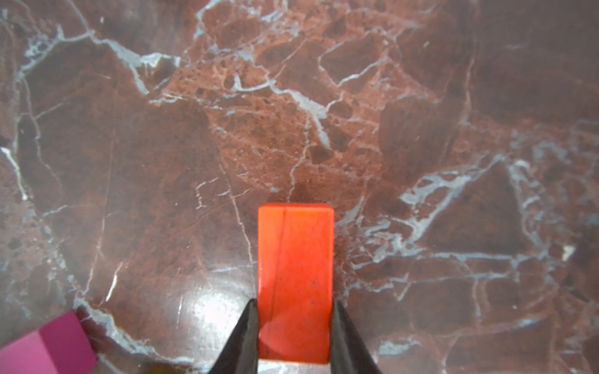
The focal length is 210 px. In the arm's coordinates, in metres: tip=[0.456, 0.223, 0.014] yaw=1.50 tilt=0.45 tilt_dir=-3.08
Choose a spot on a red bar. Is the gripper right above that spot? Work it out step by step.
Red bar: pixel (295, 259)
Going straight down, the gripper lands at: (293, 308)
Gap right in the image ~ 0.001 m
Gap up in the image ~ 0.024 m
Image right, in the arm's axes = (cos(yaw), sin(yaw)) = (cos(1.50), sin(1.50)) = (0.071, 0.997)
Image up, in the arm's axes = (-sin(yaw), cos(yaw)) = (-0.997, 0.071)
Move = gap right * image right + gap up * image up = 0.001 * (0.071, 0.997) + 0.024 * (-0.997, 0.071) = (-0.024, 0.003) m
New position = tip + move = (0.456, 0.223) + (-0.024, 0.003) = (0.432, 0.226) m
Distance to move = sqrt((-0.024)**2 + 0.003**2) = 0.024 m
Lined up (within 0.02 m)? 0.024 >= 0.02, so no
